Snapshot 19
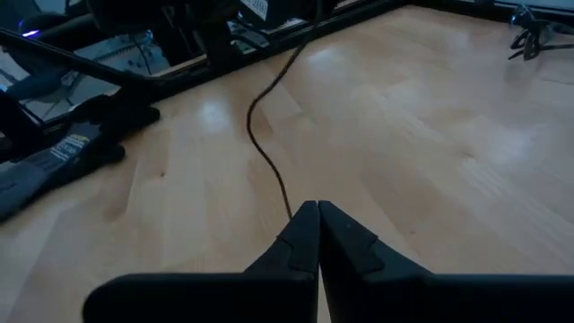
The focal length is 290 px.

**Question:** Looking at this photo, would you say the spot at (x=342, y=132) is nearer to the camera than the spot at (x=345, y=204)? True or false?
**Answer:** False.

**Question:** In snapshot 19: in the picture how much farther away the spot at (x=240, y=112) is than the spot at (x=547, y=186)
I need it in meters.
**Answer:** Roughly 0.202 m.

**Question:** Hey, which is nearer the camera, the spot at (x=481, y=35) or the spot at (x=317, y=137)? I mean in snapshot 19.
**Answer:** The spot at (x=317, y=137).

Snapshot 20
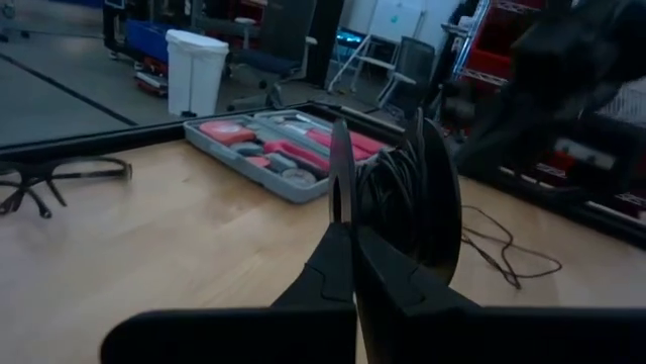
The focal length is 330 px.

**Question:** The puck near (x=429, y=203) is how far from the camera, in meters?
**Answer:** Roughly 0.125 m.

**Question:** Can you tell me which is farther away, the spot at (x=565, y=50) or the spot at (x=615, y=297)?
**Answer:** The spot at (x=615, y=297).

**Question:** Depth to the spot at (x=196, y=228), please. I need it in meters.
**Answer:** Roughly 0.281 m.

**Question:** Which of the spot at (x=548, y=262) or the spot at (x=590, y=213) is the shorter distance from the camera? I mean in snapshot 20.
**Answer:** The spot at (x=548, y=262).

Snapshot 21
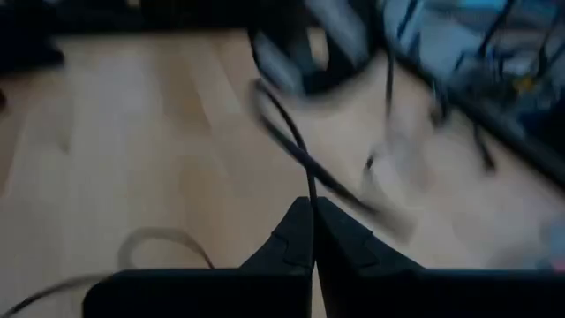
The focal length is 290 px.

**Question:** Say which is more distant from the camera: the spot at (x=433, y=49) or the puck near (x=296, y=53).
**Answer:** The spot at (x=433, y=49).

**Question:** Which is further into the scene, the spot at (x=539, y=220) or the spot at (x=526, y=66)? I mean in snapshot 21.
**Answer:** The spot at (x=526, y=66).

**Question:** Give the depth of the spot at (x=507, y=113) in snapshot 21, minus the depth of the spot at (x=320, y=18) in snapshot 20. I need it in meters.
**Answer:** -1.523 m.

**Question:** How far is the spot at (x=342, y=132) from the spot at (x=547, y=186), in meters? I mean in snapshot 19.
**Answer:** Roughly 0.164 m.

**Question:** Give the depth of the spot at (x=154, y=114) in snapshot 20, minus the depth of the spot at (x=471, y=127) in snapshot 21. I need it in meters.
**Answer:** 2.110 m.

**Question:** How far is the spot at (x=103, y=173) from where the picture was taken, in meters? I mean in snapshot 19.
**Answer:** Roughly 0.371 m.

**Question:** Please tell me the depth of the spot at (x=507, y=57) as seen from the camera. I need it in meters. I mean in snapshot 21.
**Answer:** Roughly 2.273 m.

